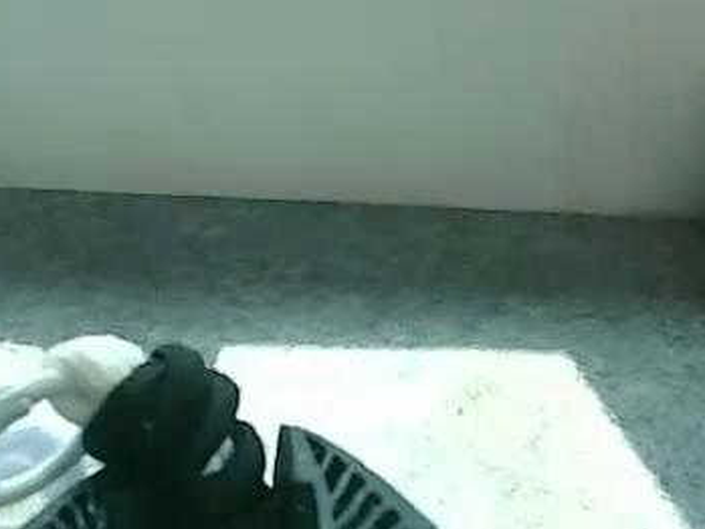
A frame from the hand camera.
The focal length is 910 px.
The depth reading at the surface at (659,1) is 497 millimetres.
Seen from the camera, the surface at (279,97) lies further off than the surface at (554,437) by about 121 millimetres.
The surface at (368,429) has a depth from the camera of 360 millimetres.
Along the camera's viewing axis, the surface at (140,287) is 409 millimetres out.
